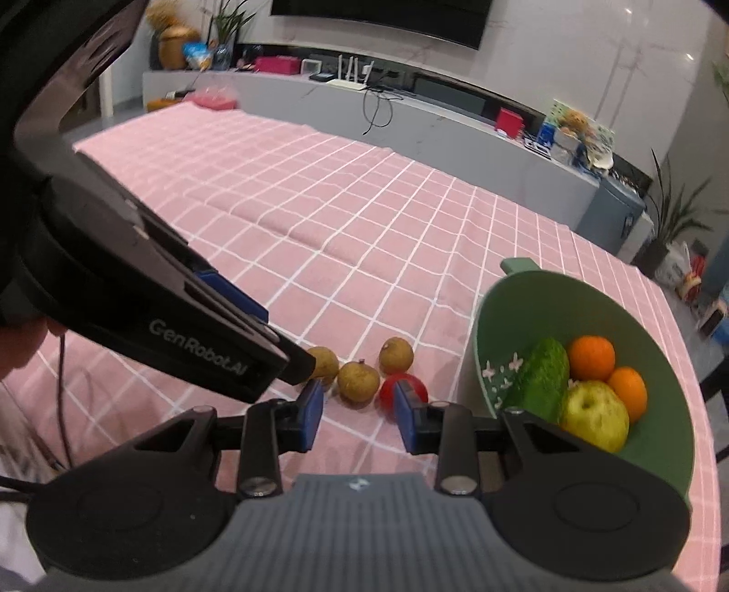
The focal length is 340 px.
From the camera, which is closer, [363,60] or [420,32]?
[420,32]

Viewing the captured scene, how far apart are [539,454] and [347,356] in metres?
0.189

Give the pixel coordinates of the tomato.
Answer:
[390,392]

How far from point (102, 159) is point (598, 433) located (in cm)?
70.9

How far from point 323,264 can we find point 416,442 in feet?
0.755

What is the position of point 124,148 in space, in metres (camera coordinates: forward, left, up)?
(0.445, 0.414, 0.279)

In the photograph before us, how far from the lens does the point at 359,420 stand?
211 millimetres

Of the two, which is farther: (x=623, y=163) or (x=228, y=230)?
(x=623, y=163)

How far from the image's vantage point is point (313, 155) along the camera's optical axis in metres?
0.495

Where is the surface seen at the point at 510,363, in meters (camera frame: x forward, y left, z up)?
(0.262, -0.124, -0.046)

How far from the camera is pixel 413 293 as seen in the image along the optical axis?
11.99 inches

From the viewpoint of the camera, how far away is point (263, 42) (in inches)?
65.52

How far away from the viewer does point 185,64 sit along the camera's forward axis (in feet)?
5.590

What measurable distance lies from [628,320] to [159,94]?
288.1cm

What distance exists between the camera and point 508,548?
3.6cm

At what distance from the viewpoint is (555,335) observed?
24.7cm

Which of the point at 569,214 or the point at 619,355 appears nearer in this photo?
the point at 619,355

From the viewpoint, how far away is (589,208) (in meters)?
1.309
